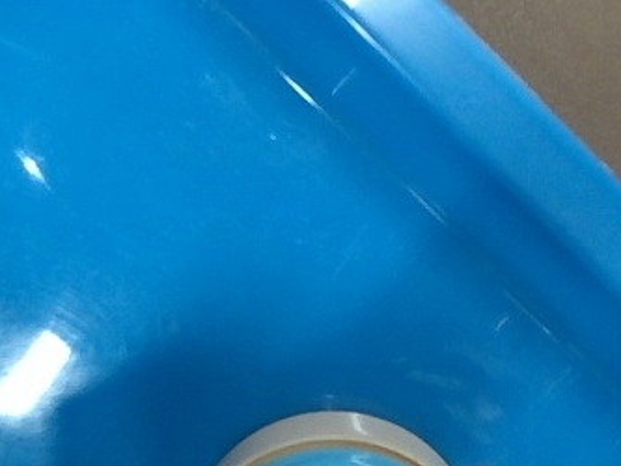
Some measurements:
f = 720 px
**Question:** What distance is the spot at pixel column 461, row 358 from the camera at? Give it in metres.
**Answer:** Around 0.156 m.

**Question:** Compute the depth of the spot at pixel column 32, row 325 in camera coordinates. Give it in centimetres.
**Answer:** Around 15.6 cm.

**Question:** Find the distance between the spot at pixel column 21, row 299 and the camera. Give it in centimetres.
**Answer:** Around 15.6 cm.

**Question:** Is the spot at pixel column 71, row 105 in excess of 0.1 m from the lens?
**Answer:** Yes.

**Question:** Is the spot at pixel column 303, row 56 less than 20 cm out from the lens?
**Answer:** Yes.

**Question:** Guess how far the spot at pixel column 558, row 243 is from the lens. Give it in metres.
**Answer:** Around 0.128 m.

